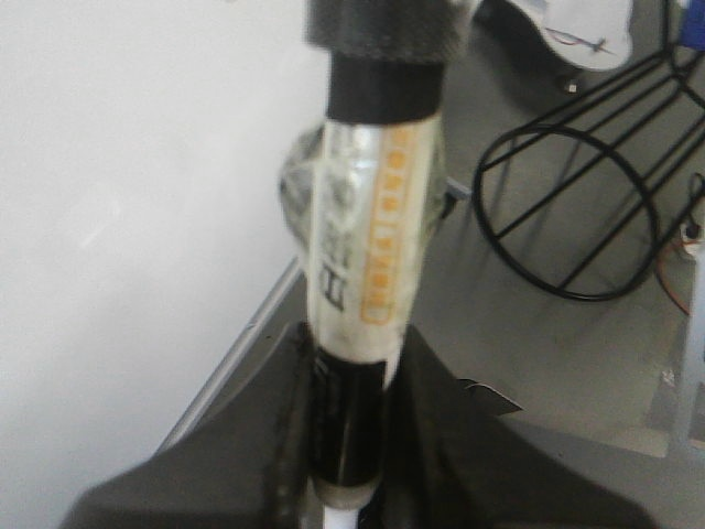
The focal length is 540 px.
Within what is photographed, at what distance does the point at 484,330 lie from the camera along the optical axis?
120.3 centimetres

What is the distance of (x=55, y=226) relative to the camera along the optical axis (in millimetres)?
270

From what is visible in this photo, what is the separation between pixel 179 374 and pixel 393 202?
325mm

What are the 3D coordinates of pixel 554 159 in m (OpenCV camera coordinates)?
(0.530, -0.213, 1.430)

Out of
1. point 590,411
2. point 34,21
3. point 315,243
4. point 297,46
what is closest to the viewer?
point 315,243

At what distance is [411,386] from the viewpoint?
92mm

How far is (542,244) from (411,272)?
131.3 cm

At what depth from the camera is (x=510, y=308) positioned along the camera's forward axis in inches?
48.60

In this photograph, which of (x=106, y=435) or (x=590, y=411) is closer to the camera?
(x=106, y=435)

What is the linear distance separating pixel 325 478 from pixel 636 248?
4.735 feet

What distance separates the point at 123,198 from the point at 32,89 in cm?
7.0

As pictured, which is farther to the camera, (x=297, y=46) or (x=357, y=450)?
(x=297, y=46)

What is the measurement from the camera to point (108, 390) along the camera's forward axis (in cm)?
32.0

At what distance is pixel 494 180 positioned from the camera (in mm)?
1370

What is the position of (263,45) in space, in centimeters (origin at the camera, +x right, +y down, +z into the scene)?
(-5.8, -12.5, 34.8)

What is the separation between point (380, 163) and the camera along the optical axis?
75 mm

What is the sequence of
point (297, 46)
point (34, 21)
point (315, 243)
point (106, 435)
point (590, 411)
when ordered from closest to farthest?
point (315, 243)
point (34, 21)
point (106, 435)
point (297, 46)
point (590, 411)

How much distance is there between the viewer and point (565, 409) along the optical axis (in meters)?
1.161

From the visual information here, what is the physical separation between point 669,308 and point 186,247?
4.292ft

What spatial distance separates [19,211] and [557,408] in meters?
1.143

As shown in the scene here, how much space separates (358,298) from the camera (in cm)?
8.6

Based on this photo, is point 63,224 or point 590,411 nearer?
point 63,224

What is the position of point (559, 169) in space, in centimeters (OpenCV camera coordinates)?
(53.8, -18.5, 141.9)
